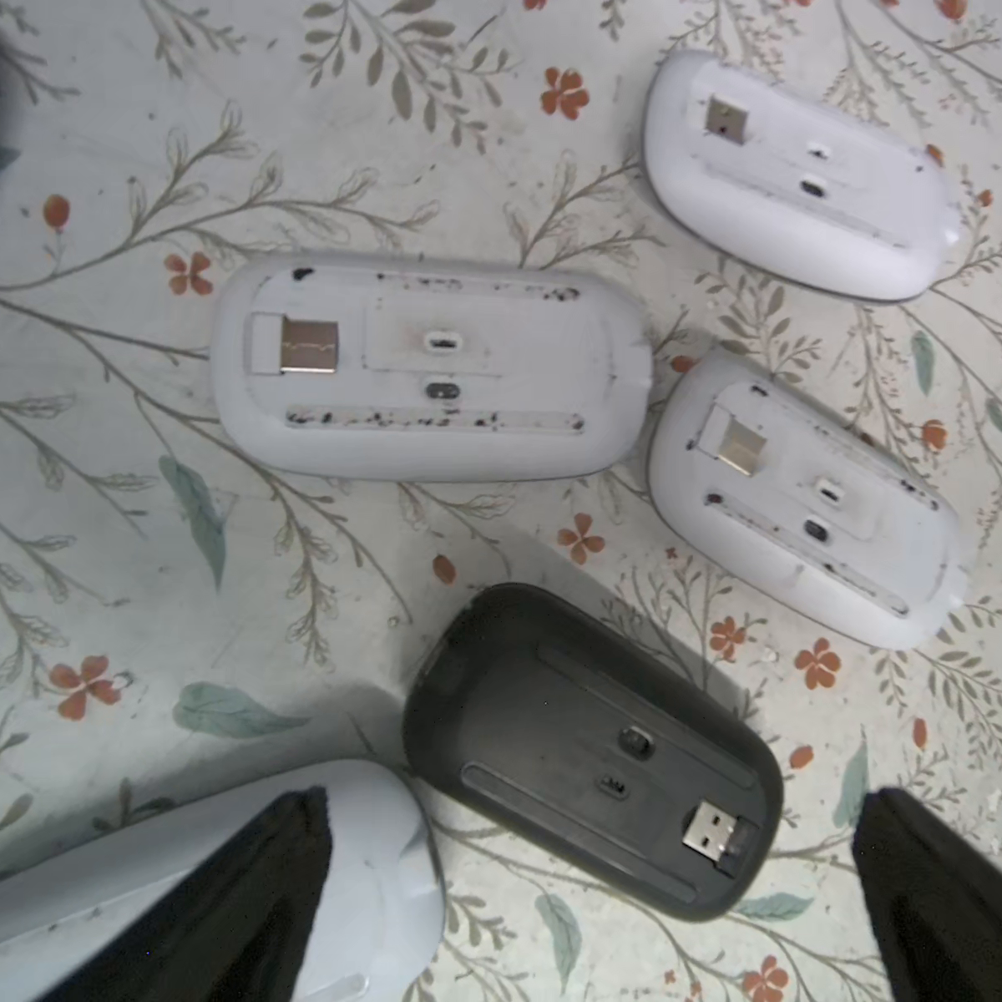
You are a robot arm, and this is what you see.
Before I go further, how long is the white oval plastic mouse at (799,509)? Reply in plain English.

The actual length of the white oval plastic mouse at (799,509) is close to 10.8 centimetres.

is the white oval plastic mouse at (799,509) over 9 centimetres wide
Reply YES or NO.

NO.

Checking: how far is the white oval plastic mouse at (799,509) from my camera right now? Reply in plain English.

The range from the camera to the white oval plastic mouse at (799,509) is 16.7 centimetres.

